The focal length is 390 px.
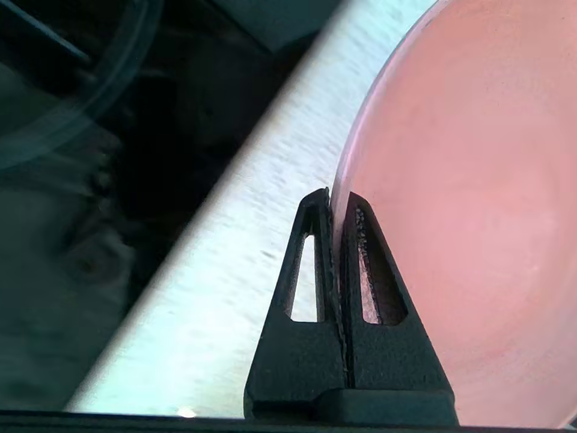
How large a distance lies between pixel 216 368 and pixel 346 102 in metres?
0.17

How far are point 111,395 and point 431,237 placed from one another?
0.598 feet

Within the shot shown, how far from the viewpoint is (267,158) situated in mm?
201

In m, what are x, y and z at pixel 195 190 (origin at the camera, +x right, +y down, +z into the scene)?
(-0.046, -0.013, 0.195)

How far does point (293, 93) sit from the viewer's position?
0.20 meters

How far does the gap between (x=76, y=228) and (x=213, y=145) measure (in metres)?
0.08

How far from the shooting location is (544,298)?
0.644 feet

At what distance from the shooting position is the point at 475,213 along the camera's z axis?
17.3 cm

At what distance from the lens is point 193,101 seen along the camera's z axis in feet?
0.60

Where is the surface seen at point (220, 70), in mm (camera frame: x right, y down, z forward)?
(-32, -68, 183)

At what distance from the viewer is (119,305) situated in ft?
0.65

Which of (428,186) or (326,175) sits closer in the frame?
(428,186)

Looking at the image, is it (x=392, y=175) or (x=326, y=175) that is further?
(x=326, y=175)

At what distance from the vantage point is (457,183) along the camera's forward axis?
0.544 ft

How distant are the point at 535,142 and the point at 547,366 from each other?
0.11 meters

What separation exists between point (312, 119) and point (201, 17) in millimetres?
70

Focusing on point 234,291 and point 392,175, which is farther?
point 234,291

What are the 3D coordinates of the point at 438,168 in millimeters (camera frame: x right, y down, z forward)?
(61, -20, 160)

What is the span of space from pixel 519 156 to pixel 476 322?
79mm

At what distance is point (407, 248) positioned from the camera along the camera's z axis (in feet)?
0.53

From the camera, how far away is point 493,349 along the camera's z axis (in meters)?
0.18
